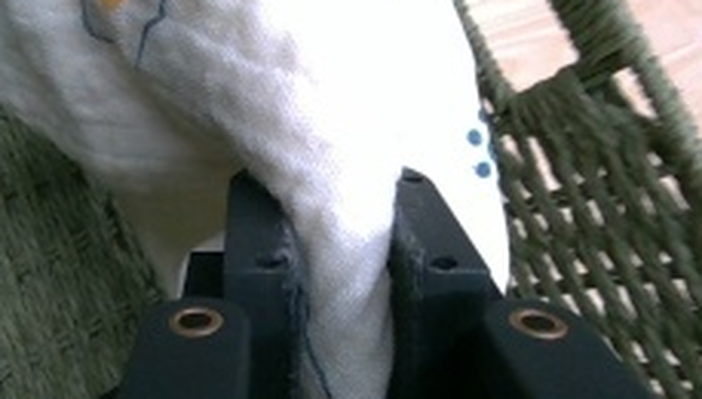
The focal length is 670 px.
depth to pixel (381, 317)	0.09 meters
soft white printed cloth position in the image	(231, 38)
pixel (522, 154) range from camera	0.22 meters
